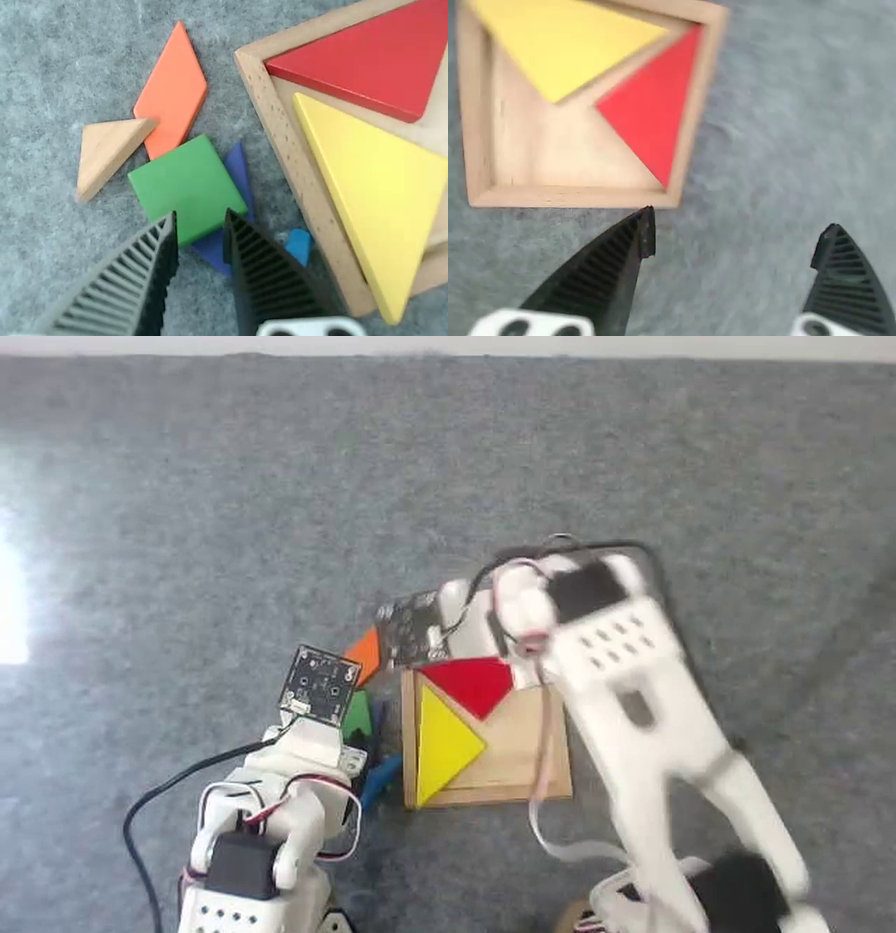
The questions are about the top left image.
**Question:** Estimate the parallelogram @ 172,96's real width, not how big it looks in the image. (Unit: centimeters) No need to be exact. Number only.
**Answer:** 3

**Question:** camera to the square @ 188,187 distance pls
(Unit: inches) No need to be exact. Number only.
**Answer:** 5

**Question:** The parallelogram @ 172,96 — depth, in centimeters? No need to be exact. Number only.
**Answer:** 16

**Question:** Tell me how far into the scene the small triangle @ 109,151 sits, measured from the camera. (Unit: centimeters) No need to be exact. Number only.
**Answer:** 15

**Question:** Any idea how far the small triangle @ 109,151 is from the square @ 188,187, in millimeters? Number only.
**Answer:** 41

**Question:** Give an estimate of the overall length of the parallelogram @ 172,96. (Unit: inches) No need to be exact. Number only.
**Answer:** 2

